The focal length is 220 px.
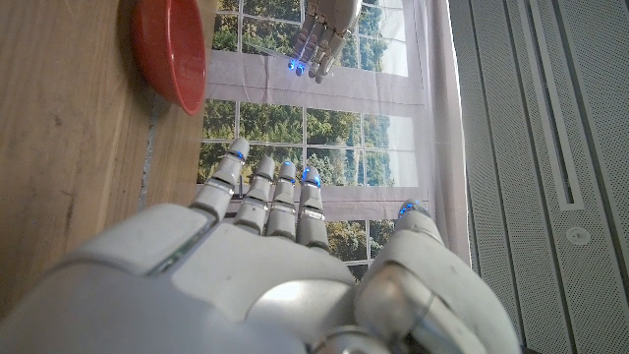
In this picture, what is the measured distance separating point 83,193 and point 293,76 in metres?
0.60

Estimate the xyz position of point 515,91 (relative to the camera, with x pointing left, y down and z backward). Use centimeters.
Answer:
(-111.5, -48.6, -124.5)

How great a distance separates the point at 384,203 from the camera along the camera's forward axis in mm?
708

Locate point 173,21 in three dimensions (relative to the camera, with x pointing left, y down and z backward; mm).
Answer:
(216, -226, -329)

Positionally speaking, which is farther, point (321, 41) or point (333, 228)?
point (333, 228)

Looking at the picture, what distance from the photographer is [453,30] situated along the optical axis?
1623 millimetres

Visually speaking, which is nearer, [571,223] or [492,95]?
[571,223]

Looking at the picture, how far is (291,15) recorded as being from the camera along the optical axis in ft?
2.40

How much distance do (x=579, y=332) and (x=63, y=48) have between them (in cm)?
169.4

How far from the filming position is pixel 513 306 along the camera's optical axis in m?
1.18

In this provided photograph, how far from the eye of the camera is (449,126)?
791 millimetres

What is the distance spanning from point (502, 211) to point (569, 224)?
10.47 inches

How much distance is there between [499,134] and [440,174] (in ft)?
2.83

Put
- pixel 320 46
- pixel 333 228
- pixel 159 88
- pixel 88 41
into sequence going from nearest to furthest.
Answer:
pixel 88 41 → pixel 159 88 → pixel 320 46 → pixel 333 228

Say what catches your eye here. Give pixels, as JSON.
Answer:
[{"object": "red bowl", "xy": [173, 49]}, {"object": "thin clear rod", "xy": [265, 46]}]

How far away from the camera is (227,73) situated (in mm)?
648

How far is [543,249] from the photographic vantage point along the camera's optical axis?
1087mm

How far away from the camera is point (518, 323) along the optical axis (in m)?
1.15
